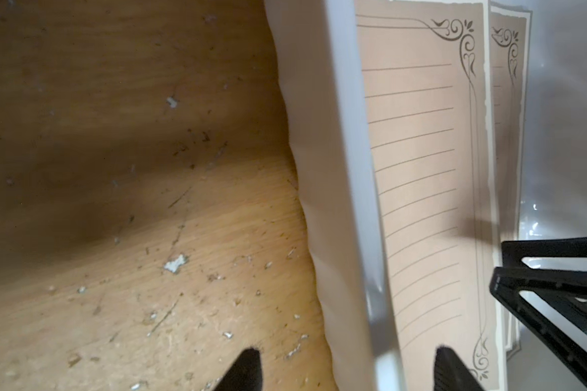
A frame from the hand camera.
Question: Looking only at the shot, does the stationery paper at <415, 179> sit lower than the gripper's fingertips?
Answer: no

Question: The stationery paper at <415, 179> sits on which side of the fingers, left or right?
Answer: right

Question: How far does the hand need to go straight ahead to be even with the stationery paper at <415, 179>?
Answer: 11.0 cm

